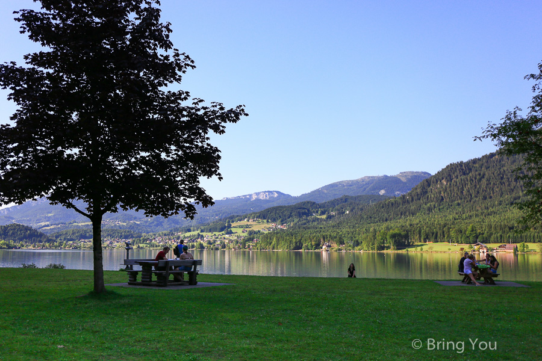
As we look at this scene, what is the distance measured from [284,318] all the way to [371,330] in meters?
2.33

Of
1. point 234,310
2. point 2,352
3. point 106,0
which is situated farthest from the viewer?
point 106,0

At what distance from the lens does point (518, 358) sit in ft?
24.4

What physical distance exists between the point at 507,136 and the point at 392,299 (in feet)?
37.5

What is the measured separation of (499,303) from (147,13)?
1520cm

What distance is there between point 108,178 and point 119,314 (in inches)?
182

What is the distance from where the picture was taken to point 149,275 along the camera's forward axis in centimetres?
1862

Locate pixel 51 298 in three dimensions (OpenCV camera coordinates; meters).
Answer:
(-6.99, 3.77, 13.83)

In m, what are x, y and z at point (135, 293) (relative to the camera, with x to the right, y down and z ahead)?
(-4.92, 4.09, 15.72)

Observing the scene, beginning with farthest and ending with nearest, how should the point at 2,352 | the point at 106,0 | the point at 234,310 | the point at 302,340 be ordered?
1. the point at 106,0
2. the point at 234,310
3. the point at 302,340
4. the point at 2,352

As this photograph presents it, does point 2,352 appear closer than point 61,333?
Yes

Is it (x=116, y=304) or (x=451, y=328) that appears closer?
(x=451, y=328)

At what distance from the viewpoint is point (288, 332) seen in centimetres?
923

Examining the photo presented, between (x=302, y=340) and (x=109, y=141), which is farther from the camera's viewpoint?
(x=109, y=141)

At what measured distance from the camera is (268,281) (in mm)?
22516

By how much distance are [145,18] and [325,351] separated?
11.8m

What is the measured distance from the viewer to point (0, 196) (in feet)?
43.5

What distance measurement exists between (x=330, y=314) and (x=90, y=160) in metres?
8.80

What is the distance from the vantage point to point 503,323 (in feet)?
34.7

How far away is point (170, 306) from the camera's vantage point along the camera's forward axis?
12625 millimetres

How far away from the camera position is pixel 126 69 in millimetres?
14430

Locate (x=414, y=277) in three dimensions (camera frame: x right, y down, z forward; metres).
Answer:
(21.80, 14.82, 66.19)

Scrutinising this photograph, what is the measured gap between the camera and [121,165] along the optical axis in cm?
1439
